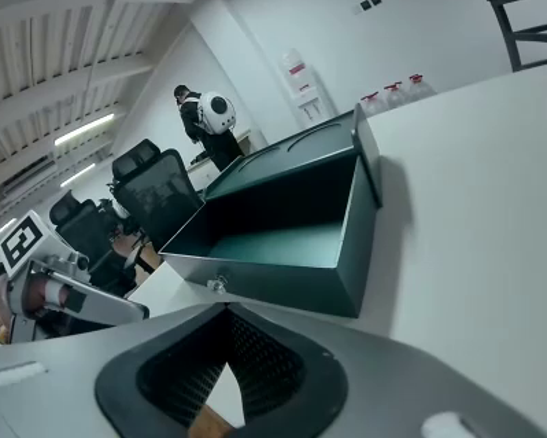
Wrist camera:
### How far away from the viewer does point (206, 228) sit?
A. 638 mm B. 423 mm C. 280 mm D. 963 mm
B.

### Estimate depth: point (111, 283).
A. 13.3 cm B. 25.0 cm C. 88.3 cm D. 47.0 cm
C.

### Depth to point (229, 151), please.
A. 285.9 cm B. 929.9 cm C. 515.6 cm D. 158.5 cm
D.

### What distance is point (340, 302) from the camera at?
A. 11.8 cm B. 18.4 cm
B.

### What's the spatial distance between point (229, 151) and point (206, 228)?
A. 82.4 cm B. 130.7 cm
B.

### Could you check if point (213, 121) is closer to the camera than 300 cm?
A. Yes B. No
A.

